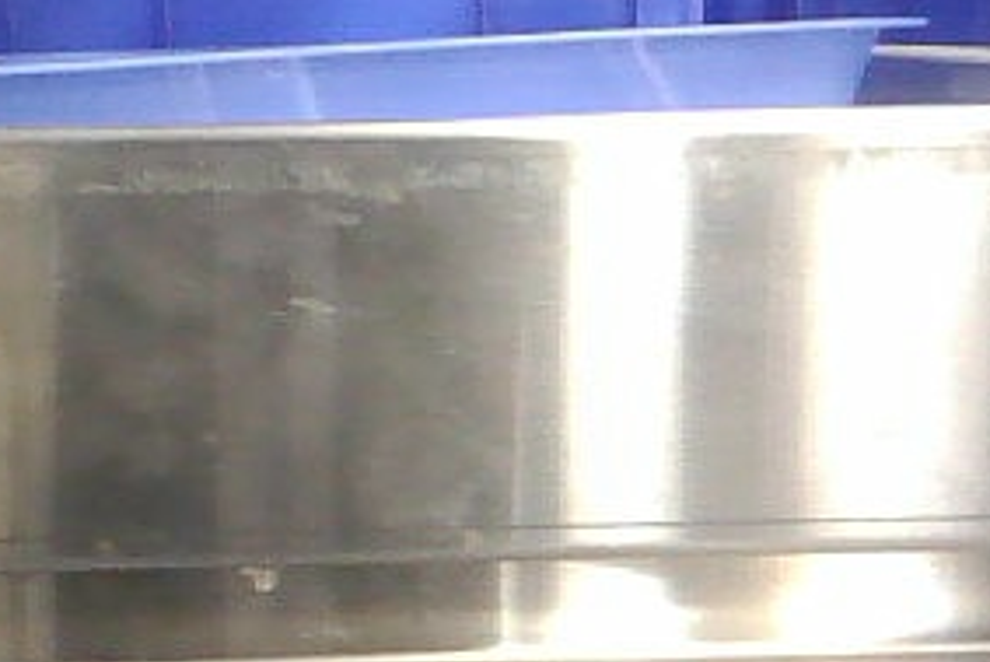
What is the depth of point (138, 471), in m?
0.270
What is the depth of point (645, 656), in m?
0.310
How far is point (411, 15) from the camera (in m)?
0.745
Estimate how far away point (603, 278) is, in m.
0.263
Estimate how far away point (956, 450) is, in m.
0.272
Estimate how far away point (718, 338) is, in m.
0.265
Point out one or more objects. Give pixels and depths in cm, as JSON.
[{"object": "blue plastic tray", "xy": [753, 57], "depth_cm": 50.1}, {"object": "stainless steel shelf rail", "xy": [533, 422], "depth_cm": 26.9}]
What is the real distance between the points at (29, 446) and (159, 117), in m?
0.243
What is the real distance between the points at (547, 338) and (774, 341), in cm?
3.5
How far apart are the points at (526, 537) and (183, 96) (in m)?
0.256
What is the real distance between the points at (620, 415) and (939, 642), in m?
0.087
